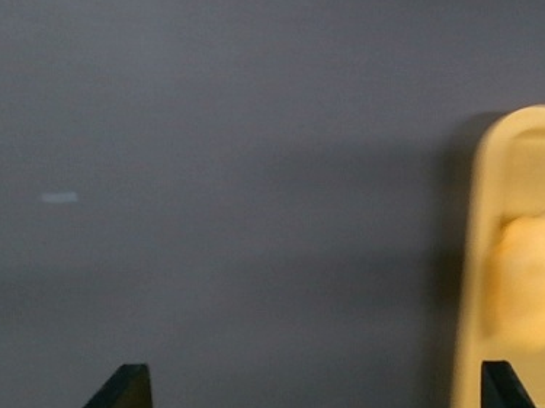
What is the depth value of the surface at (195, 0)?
356 mm

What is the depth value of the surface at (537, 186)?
376 mm

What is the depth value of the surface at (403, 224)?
389 mm

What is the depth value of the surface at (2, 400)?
429 mm

